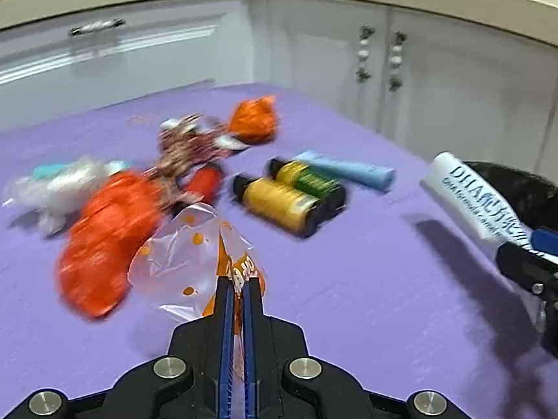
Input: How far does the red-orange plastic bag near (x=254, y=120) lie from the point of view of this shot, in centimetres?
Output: 36.5
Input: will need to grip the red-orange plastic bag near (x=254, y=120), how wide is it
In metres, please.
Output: 0.047
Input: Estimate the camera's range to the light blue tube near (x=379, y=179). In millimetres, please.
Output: 298
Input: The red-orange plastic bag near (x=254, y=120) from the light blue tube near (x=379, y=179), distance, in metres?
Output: 0.130
